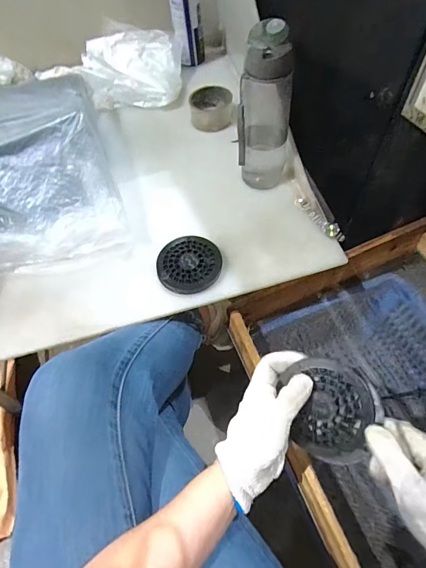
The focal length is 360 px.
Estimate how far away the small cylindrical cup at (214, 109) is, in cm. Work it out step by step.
Edges: (211, 85), (211, 132)
Physical size ~ 9.7 cm
Size in the image = 132 - 85 = 47 px
Depth = focal length * physical size / size in the image = 360 * 9.7 / 47 = 74.3 cm
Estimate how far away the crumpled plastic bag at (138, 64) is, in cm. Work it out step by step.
Edges: (81, 69), (181, 69)
Physical size ~ 22.3 cm
Size in the image = 181 - 81 = 100 px
Depth = focal length * physical size / size in the image = 360 * 22.3 / 100 = 80.3 cm
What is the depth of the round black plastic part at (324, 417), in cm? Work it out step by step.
Edges: (330, 359), (330, 464)
Physical size ~ 10.9 cm
Size in the image = 464 - 359 = 105 px
Depth = focal length * physical size / size in the image = 360 * 10.9 / 105 = 37.4 cm
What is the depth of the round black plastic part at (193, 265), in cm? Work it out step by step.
Edges: (156, 265), (222, 265)
Physical size ~ 10.2 cm
Size in the image = 222 - 156 = 66 px
Depth = focal length * physical size / size in the image = 360 * 10.2 / 66 = 55.6 cm
